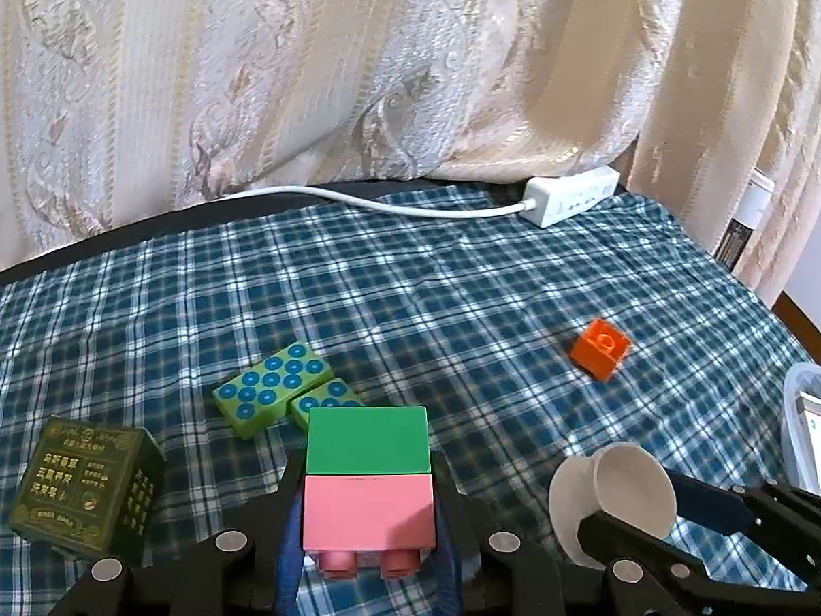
Adding atmospheric haze in post, where far objects fade toward gray, which of the orange brick at (600, 349) or the green block at (346, 439) would fade more toward gray?
Answer:
the orange brick
Would a robot that believes the orange brick at (600, 349) is further left than the pink block at (350, 513) in this view be mistaken?
Answer:
yes
When handing tools across in bottom-to-top image order, which of the pink block at (350, 513) or the orange brick at (600, 349) passes over last?
Answer:
the orange brick
Moving sideways at a steady speed, the dark green box at (89, 488) would exit the picture quickest by heading which way, right or left?
Answer:
left
